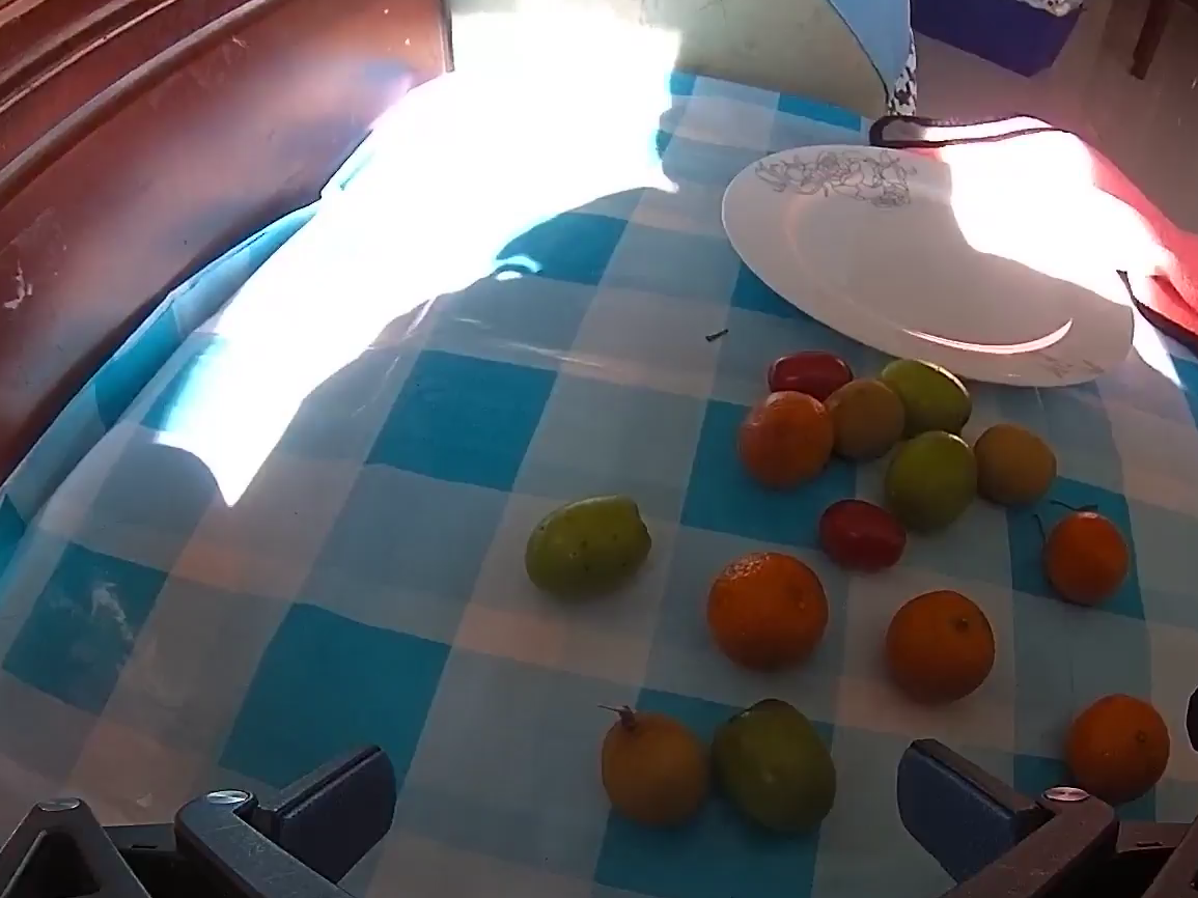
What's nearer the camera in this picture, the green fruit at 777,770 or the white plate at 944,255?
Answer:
The green fruit
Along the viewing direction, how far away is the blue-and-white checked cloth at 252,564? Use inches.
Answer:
9.4 in
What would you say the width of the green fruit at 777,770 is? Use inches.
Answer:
1.1 in
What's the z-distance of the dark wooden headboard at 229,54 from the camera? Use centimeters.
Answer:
26.4 cm
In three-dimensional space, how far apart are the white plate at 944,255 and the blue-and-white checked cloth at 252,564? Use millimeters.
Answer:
338 mm
